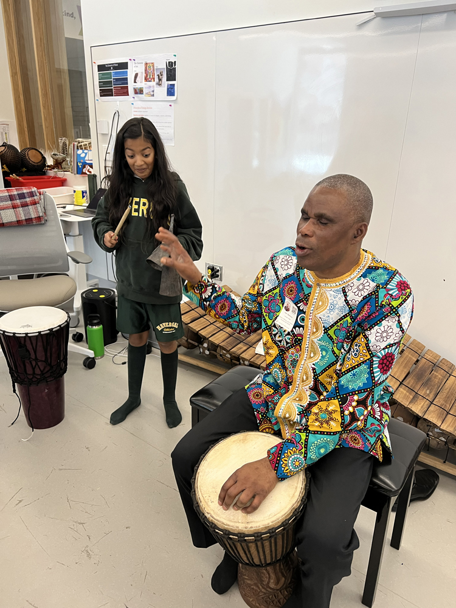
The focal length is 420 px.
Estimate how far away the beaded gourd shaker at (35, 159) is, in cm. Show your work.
Edge pixels: (36, 148), (36, 174)
Real size ≈ 24.7 cm
Size in the image = 174 - 148 = 26 px
Depth = focal length · real size / size in the image = 420 · 24.7 / 26 = 399.0 cm
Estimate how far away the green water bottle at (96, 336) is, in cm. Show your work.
Edge pixels: (93, 314), (97, 358)
Real size ≈ 30.4 cm
Size in the image = √((97 - 93)² + (358 - 314)²) = 44 px
Depth = focal length · real size / size in the image = 420 · 30.4 / 44 = 290.2 cm
